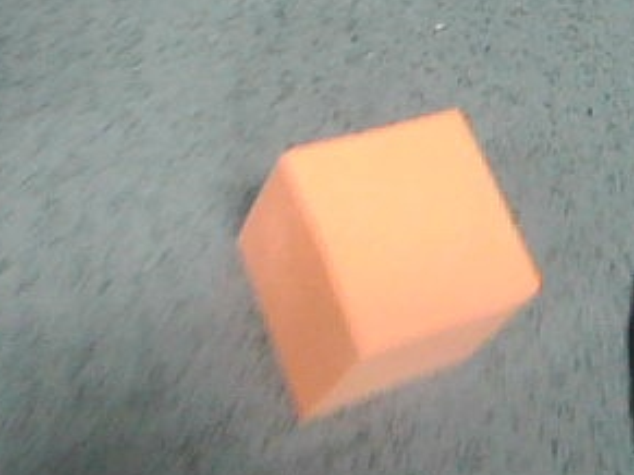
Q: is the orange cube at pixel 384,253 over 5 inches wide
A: no
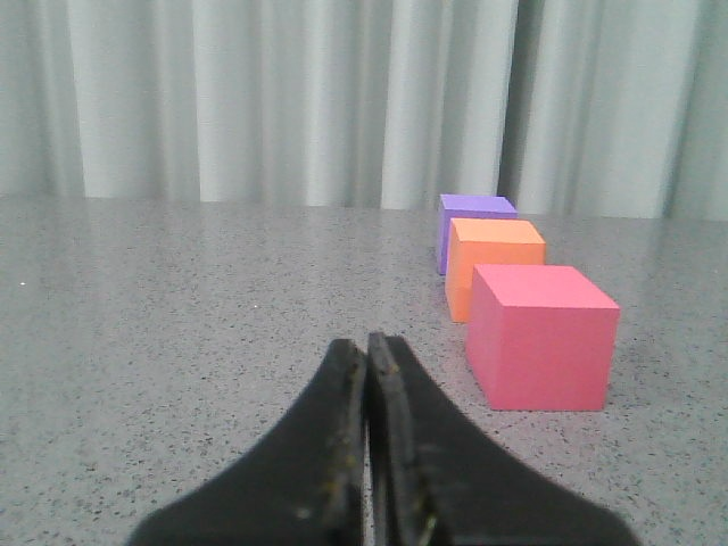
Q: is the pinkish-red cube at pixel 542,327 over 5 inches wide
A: no
